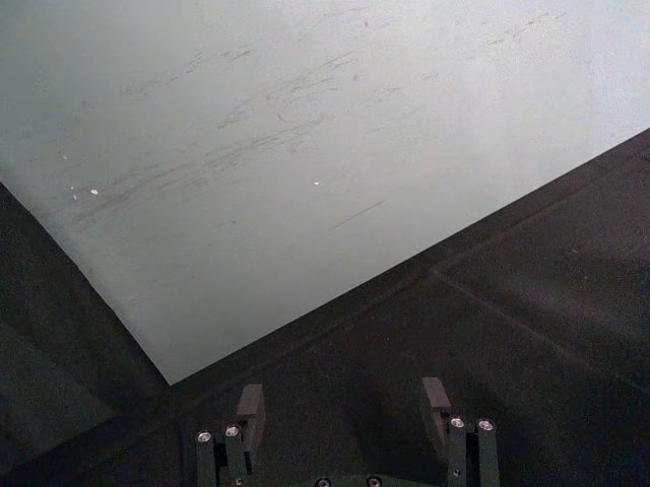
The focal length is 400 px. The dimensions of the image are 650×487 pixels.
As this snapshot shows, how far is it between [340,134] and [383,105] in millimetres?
93

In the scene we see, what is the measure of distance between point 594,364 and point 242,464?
0.26m

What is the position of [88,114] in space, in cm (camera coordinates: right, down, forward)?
(-33.5, -17.4, 55.9)

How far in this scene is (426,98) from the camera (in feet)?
2.36

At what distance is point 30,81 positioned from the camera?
1.723 feet

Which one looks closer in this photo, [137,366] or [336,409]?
[336,409]

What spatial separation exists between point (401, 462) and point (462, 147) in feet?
2.12

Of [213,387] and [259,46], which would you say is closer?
[213,387]

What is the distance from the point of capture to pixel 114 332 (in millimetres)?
633

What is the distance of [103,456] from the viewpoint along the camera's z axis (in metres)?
0.35

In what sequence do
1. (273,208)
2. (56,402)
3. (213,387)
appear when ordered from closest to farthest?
(213,387) < (56,402) < (273,208)

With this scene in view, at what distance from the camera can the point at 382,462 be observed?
0.27 metres

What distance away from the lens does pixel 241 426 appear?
0.529 feet

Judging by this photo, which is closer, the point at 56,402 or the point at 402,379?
the point at 402,379

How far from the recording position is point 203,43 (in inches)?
22.75

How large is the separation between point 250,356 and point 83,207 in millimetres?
387

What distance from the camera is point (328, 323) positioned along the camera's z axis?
39.8cm

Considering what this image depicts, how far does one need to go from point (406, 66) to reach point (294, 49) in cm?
20.1

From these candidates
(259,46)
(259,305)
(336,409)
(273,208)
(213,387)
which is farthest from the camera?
(259,305)

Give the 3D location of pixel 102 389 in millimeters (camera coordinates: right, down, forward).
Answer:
(-340, 230, 602)

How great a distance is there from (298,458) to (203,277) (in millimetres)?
457

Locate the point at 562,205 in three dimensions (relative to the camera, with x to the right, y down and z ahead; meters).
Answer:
(0.253, -0.034, 0.426)

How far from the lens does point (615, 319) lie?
1.014 feet
